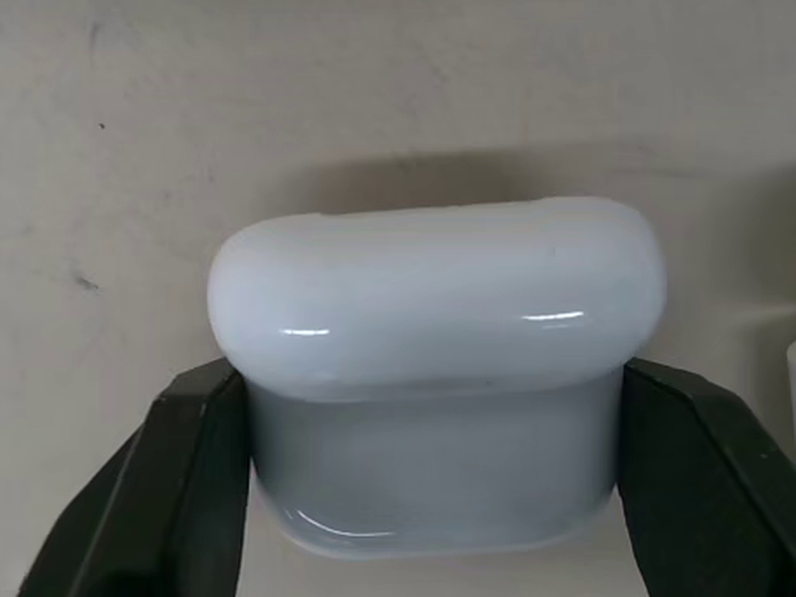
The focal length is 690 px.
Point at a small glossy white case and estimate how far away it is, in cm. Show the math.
Position in the image: (438, 378)
Endpoints: (248, 393), (622, 367)
Apparent span = sqrt((622 - 248)**2 + (393 - 367)**2) = 375 px
Actual span ~ 4.5 cm
Depth = focal length * actual span / apparent span = 690 * 4.5 / 375 = 8.3 cm
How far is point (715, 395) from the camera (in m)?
0.077
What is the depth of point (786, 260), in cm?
9.9
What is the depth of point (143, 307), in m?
0.104
